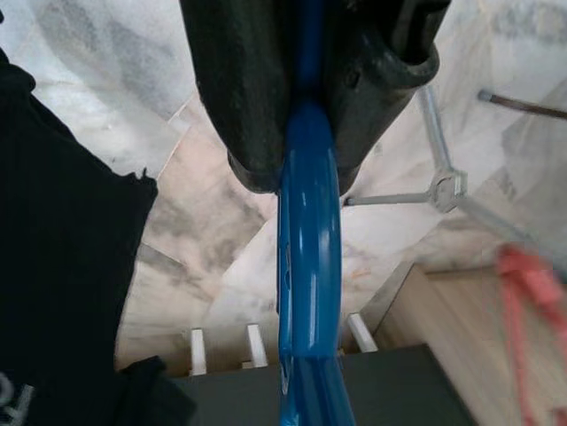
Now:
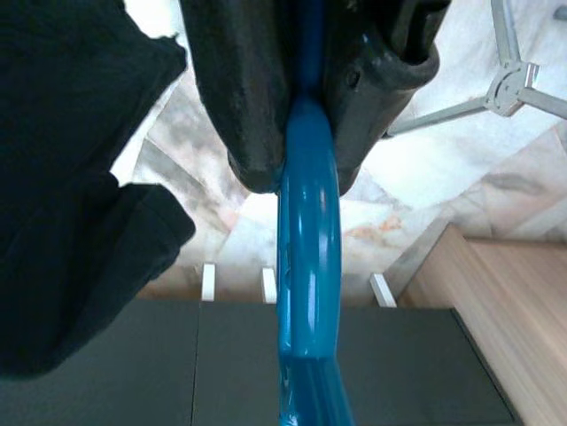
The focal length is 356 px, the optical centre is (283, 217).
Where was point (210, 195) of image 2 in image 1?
[191, 272]
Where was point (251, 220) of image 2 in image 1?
[232, 287]
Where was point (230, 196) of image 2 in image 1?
[211, 270]
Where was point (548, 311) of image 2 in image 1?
[505, 343]
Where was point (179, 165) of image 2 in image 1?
[160, 252]
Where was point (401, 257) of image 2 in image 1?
[374, 297]
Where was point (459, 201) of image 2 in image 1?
[420, 245]
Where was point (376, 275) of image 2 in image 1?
[353, 315]
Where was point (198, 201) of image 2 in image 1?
[180, 279]
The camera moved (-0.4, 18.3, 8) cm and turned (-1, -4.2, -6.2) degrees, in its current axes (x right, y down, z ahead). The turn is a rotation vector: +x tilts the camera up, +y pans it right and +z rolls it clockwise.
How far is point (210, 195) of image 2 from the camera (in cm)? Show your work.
Match in image 1: (191, 272)
Lens distortion: small
With the camera's turn undone = (191, 272) rotated by (1, 4.2, 6.2) degrees = (214, 256)
Parallax in y = 256 - 195 = 61 px
Pixels from centre = 256 - 217 = 39 px
Depth = (focal length * move down - pixels from centre * move ahead) / parallax = (356 * 18.3 - 39 * 8) / 61 = (6514.8 - 312) / 61 = 6202.8 / 61 = 101.7 cm
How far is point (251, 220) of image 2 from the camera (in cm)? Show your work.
Match in image 1: (232, 287)
Lens distortion: small
With the camera's turn undone = (232, 287) rotated by (1, 4.2, 6.2) degrees = (252, 276)
Parallax in y = 276 - 220 = 56 px
Pixels from centre = 276 - 217 = 59 px
Depth = (focal length * move down - pixels from centre * move ahead) / parallax = (356 * 18.3 - 59 * 8) / 56 = (6514.8 - 472) / 56 = 6042.8 / 56 = 107.9 cm
